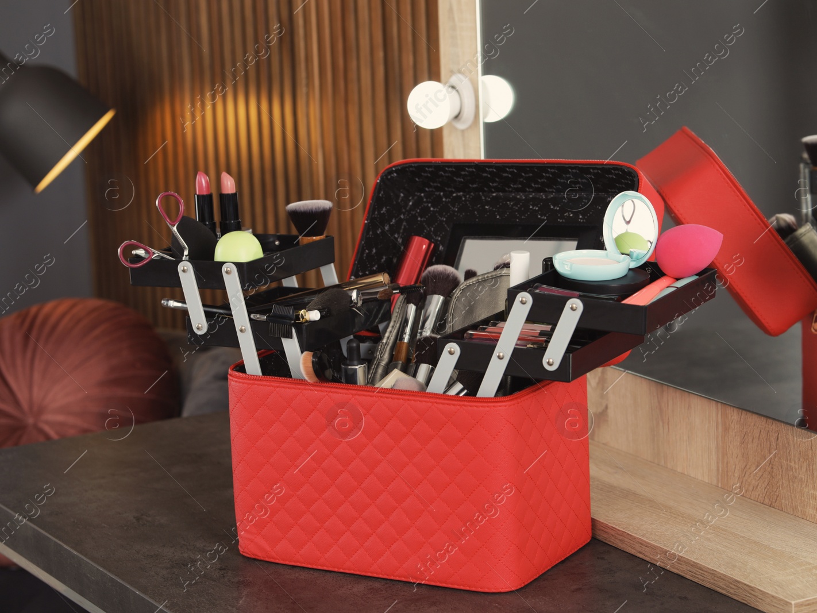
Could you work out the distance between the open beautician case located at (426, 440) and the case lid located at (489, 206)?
approx 32.9 cm
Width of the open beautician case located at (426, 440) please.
Somewhere near 42.5 cm.
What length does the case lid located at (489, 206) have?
Maybe 27.4 cm.
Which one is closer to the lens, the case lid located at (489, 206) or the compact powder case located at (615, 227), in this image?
That would be the compact powder case.
